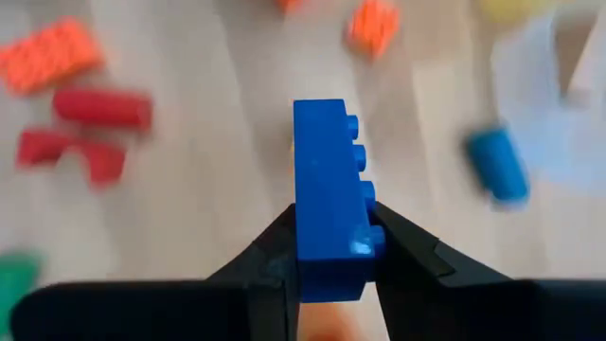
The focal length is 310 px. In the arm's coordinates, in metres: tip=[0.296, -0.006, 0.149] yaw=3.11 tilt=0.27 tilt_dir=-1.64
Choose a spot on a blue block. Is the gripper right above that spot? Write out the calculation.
Blue block: pixel (329, 193)
Spot straight below the gripper: (332, 223)
Offset right in the image ≈ -0.002 m
Offset up in the image ≈ 0.014 m
Image right, in the arm's axes = (cos(yaw), sin(yaw)) = (cos(3.11), sin(3.11)) = (-1.000, 0.032)
Image up, in the arm's axes = (-sin(yaw), cos(yaw)) = (-0.032, -1.000)
Move = offset right × image right + offset up × image up = -0.002 × (-1.000, 0.032) + 0.014 × (-0.032, -1.000) = (0.002, -0.014) m
Goal = tip + move = (0.296, -0.006) + (0.002, -0.014) = (0.298, -0.020) m
Distance to move = √(0.002² + (-0.014)²) = 0.014 m
Lined up (within 0.02 m)? 0.014 < 0.02, so yes
